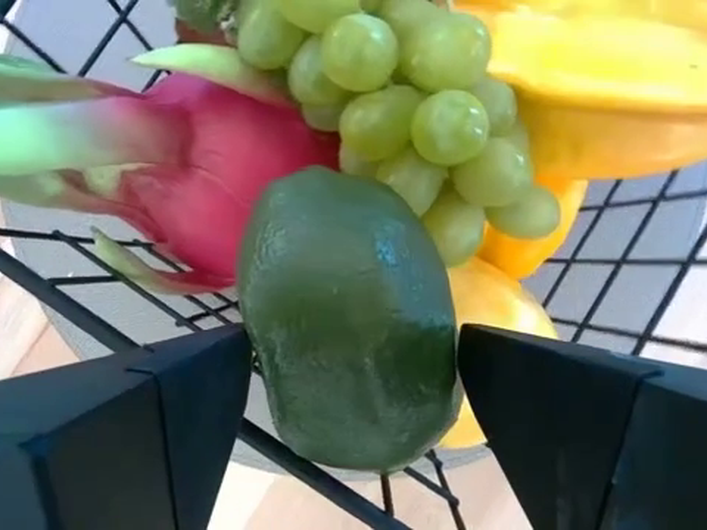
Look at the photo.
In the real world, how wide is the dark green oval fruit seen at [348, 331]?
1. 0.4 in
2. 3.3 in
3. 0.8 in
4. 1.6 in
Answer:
4
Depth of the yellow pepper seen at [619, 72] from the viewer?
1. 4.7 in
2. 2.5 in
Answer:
1
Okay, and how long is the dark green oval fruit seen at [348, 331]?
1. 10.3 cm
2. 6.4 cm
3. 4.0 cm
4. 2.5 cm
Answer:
2
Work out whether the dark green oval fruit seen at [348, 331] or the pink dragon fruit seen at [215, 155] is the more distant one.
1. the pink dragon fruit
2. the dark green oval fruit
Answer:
1
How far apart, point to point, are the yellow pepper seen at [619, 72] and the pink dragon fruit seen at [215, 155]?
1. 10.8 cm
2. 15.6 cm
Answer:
1
